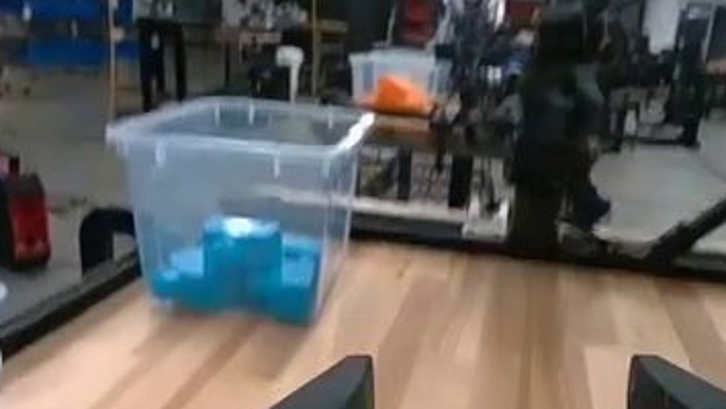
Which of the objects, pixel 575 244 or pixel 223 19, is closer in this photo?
pixel 575 244

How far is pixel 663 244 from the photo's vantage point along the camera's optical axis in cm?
70.5

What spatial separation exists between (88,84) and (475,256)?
4.89m

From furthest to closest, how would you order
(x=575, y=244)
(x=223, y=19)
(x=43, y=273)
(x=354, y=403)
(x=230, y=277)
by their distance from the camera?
(x=223, y=19) > (x=43, y=273) > (x=575, y=244) > (x=230, y=277) > (x=354, y=403)

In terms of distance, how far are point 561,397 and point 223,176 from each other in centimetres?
32.0

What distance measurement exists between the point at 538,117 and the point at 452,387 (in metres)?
0.34

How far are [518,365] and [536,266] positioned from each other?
0.781 feet

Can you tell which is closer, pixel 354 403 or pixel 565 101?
pixel 354 403

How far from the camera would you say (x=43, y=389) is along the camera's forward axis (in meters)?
0.45

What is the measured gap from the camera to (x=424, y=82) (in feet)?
6.87

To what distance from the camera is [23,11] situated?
4.99 meters

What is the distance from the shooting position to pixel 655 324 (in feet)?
1.90

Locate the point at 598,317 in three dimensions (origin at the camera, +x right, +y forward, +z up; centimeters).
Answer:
(21.9, 59.1, -10.5)

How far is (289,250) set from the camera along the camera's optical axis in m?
0.57

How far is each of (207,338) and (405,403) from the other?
175 mm

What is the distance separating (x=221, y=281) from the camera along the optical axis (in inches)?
22.46

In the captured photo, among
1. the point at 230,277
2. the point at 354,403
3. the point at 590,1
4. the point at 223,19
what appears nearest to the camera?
the point at 354,403

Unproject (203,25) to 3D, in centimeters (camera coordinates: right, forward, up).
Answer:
(-107.6, 488.1, 121.6)

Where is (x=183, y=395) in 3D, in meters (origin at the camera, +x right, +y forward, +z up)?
(-0.118, 0.446, -0.127)

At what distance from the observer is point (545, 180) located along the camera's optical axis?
0.73m

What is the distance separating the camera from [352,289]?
0.64 meters

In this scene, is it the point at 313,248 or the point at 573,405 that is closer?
the point at 573,405

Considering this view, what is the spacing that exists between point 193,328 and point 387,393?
0.587 ft
